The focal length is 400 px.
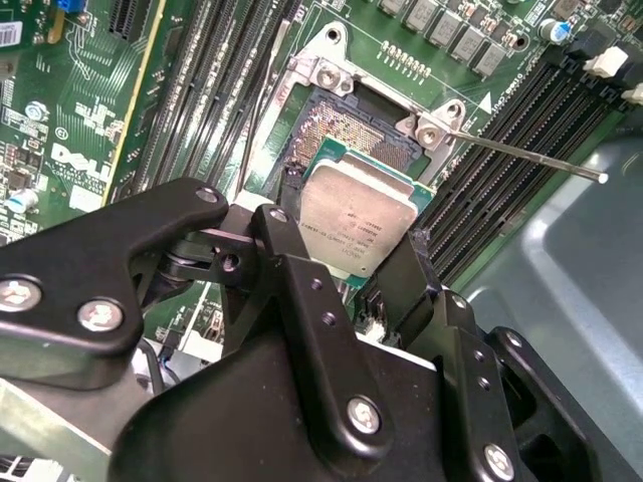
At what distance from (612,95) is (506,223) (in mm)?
64

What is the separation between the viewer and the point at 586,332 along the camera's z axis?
5.54 inches

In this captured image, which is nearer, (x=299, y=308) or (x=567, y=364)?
(x=299, y=308)

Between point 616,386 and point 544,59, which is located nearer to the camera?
point 616,386

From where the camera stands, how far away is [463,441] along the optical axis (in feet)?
0.230

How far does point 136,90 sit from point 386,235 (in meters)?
0.099

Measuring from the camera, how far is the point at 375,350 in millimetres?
89

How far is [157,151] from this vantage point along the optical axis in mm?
166

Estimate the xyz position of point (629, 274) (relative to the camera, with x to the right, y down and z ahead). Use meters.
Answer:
(0.109, 0.013, 0.139)

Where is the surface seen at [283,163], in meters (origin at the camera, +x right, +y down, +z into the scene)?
(-0.015, -0.032, 0.169)

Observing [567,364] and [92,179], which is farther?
[92,179]

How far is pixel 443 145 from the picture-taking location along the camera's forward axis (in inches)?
6.55

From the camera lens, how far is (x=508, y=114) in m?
0.157

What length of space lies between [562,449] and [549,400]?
0.011 m

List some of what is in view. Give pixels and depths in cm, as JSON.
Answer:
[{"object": "cpu", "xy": [357, 217], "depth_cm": 14.7}, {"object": "thin locking lever", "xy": [522, 154], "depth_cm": 11.9}]

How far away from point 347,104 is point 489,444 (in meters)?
0.124

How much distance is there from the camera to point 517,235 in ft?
0.620

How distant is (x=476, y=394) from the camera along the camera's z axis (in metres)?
0.082
